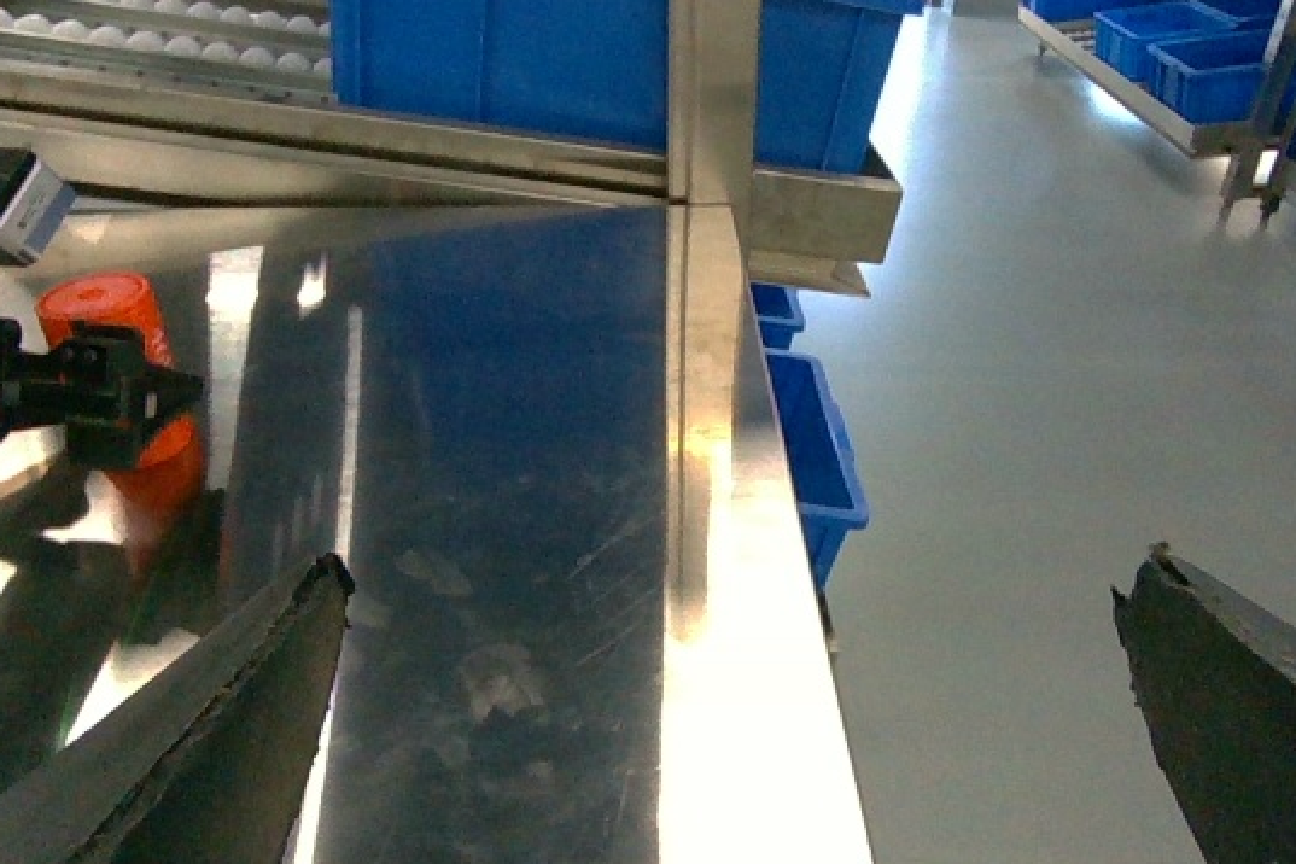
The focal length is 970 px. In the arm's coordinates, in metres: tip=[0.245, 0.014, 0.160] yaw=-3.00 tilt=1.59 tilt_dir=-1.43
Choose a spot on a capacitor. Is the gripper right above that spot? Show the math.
Capacitor: at (107, 310)
Where the gripper would land: below the image
Gap right in the image ~ -0.246 m
Gap up in the image ~ 0.295 m
Image right, in the arm's axes = (cos(yaw), sin(yaw)) = (cos(-3.00), sin(-3.00)) = (-0.990, -0.141)
Image up, in the arm's axes = (-sin(yaw), cos(yaw)) = (0.141, -0.990)
Move = gap right * image right + gap up * image up = -0.246 * (-0.990, -0.141) + 0.295 * (0.141, -0.990) = (0.285, -0.257) m
New position = tip + move = (0.245, 0.014) + (0.285, -0.257) = (0.530, -0.243) m
Distance to move = sqrt(0.285**2 + (-0.257)**2) = 0.384 m
Lined up (within 0.02 m)? 0.384 >= 0.02, so no
